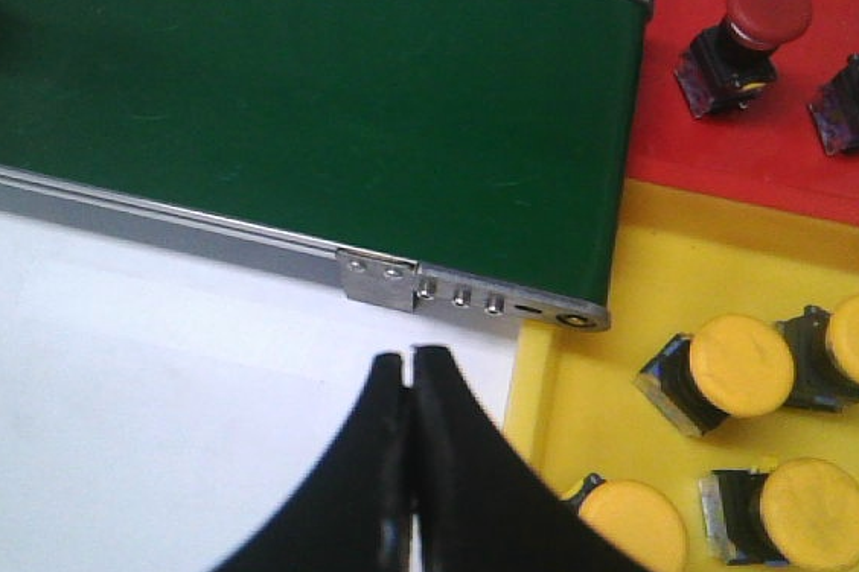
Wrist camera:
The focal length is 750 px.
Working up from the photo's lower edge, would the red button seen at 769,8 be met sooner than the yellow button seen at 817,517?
no

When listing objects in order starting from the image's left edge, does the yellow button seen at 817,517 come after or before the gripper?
after

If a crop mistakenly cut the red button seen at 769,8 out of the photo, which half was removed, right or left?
right

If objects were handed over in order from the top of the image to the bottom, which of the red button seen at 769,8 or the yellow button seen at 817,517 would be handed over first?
the red button

